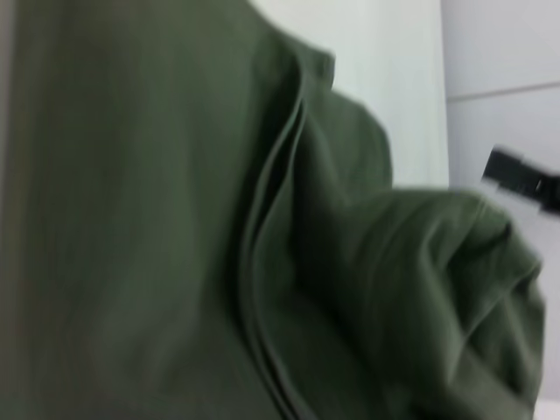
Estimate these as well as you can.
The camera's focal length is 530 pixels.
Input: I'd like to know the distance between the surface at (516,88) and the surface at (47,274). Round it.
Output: Around 0.62 m.
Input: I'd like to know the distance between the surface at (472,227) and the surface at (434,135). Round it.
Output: Around 0.39 m.
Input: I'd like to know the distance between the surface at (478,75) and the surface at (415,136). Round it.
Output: Around 0.19 m.
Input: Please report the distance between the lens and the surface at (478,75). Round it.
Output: Around 0.65 m.
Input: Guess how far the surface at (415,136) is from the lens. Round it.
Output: Around 0.52 m.
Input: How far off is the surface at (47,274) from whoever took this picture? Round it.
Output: Around 0.15 m.
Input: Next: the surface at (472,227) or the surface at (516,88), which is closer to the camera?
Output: The surface at (472,227).
